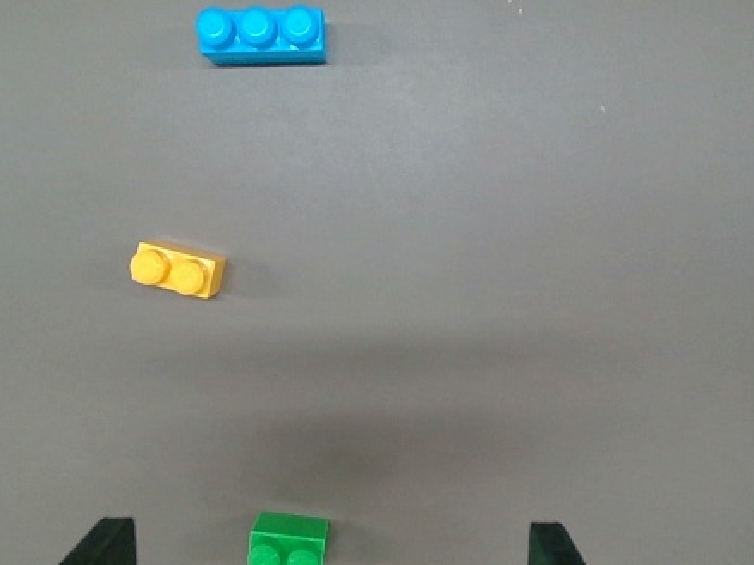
**Question:** Should the operator aim the camera further left or right to frame the yellow block @ [179, 268] in the middle?
a) left
b) right
**Answer:** a)

**Question:** If a pan meant to centre the longer blue block @ [256, 35] went the wrong way, which edge of the view would the longer blue block @ [256, 35] drift toward, right or left?
a) left
b) right
**Answer:** a)

**Question:** If a printer prints this photo starting from its bottom edge, which of the longer blue block @ [256, 35] or the yellow block @ [179, 268] gets printed first?
a) the yellow block
b) the longer blue block
**Answer:** a)

